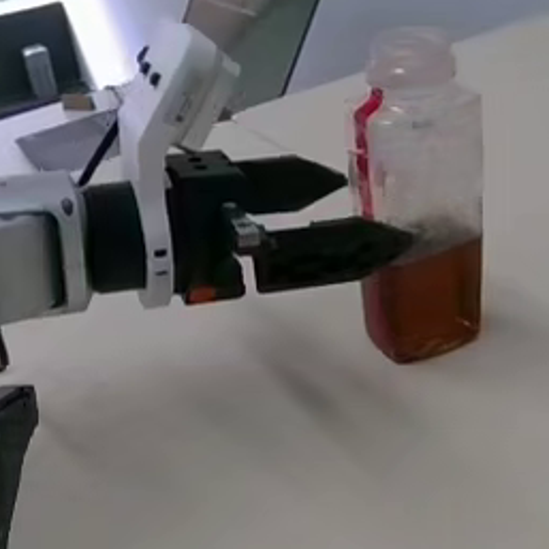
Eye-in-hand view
### In this image, is the drink at (424,304) narrower than 1 in?
no

### In this image, is the bottle at (419,122) narrower than 1 in?
no

### In this image, is the white cap at (409,58) narrower than 0.8 in?
no

### For this image, determine the depth of the white cap at (409,58). Report lengths in inches.
around 13.7 in

